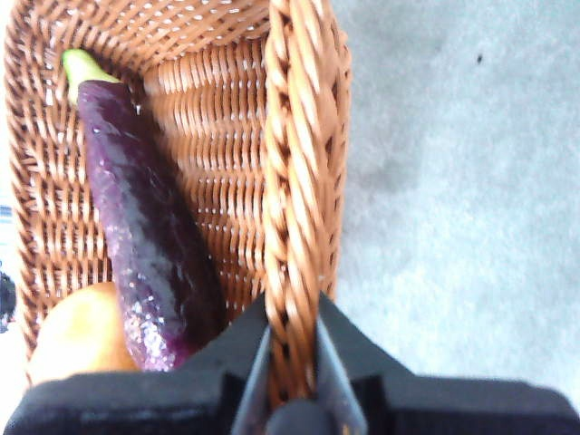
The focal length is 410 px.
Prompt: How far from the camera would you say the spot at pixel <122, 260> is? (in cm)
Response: Depth: 16.4 cm.

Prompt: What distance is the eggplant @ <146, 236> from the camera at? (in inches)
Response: Approximately 6.6 in.

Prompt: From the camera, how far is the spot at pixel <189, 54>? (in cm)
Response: 20.4 cm or so.

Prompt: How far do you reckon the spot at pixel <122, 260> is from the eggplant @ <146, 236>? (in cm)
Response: Just about 1.3 cm.

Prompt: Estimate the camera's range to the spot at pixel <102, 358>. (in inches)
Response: Around 6.2 in.

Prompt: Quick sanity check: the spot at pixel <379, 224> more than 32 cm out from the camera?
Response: No

